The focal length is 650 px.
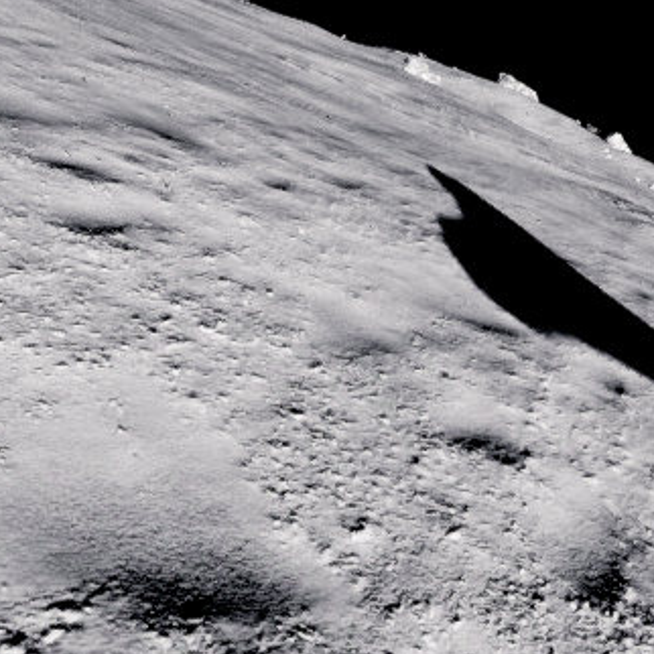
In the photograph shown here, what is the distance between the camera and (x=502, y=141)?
19054mm

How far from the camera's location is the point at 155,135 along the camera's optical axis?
7.22 metres

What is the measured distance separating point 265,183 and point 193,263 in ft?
8.17

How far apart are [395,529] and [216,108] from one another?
7.36 meters

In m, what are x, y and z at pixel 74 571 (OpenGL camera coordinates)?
(-0.98, -0.93, -2.61)

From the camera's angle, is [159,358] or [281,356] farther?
[281,356]

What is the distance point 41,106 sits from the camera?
21.7 ft

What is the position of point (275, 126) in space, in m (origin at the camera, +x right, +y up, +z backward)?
(-0.79, 3.09, -9.73)

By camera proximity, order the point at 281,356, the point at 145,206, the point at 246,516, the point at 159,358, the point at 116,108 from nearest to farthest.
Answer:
the point at 246,516
the point at 159,358
the point at 281,356
the point at 145,206
the point at 116,108

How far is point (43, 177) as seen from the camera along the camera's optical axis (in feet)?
17.4

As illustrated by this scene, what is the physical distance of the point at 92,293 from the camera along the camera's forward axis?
4185 millimetres

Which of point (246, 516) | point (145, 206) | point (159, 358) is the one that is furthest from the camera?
point (145, 206)

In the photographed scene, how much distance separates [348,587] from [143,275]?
2.61 m

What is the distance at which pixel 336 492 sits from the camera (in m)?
3.53

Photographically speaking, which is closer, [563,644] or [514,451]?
[563,644]

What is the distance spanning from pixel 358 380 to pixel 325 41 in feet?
117

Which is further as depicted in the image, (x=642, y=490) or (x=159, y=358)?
(x=642, y=490)

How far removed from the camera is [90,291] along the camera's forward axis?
420cm

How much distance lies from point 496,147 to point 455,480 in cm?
1553

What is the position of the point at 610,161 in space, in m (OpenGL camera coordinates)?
(34.79, 20.54, -78.10)

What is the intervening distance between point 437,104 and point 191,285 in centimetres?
1787

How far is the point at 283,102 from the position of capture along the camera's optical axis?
11.8 meters

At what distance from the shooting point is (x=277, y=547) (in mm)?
3076
